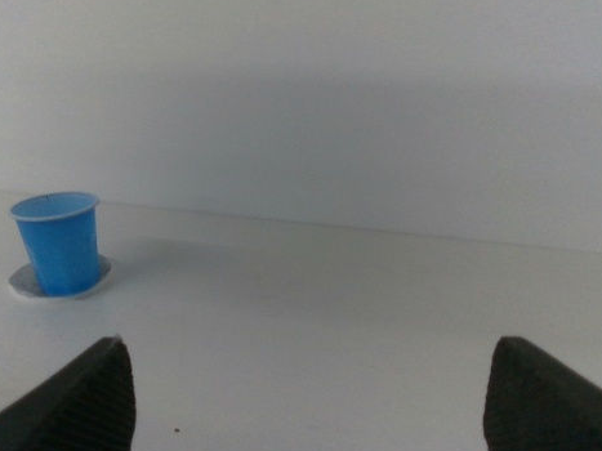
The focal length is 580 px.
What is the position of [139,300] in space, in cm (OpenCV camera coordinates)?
(-14.4, 6.7, 51.3)

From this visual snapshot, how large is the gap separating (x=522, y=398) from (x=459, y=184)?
0.55 metres

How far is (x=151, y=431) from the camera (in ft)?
1.19

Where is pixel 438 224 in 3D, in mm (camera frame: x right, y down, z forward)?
(152, -1, 654)

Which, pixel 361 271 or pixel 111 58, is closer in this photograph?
pixel 361 271

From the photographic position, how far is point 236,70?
0.63 metres

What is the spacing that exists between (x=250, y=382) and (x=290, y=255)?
21.3cm

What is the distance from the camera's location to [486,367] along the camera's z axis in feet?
1.44

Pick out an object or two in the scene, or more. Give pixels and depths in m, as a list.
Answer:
- mat [22,285]: 0.523 m

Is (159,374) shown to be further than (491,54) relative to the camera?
No

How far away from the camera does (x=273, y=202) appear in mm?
684

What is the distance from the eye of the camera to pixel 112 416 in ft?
0.34

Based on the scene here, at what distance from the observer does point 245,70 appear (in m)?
0.62

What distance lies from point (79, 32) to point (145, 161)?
0.16m

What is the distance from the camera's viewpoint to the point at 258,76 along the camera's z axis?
625 mm

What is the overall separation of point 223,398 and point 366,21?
0.39m

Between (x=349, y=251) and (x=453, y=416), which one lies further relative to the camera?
(x=349, y=251)

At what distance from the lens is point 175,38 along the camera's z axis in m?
0.62
